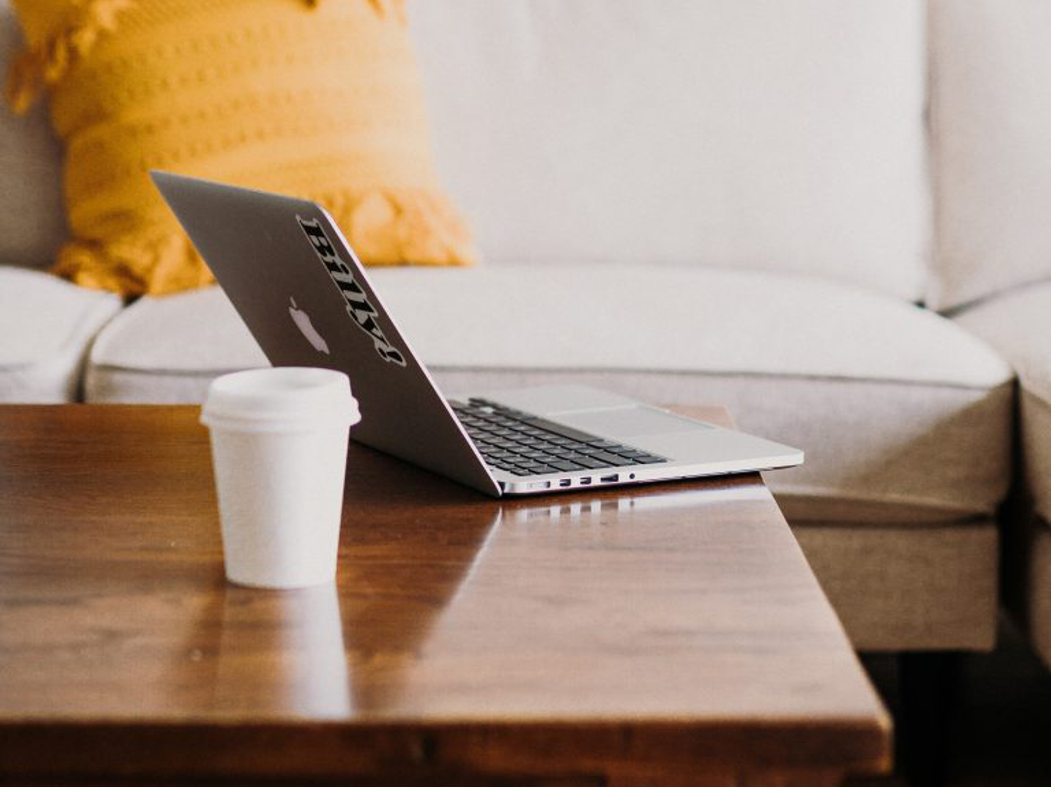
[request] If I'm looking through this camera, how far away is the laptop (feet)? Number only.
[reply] 4.2
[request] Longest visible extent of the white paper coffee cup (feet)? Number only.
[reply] 0.4
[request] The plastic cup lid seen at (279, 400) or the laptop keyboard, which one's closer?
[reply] plastic cup lid
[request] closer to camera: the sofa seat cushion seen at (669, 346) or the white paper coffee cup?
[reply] white paper coffee cup
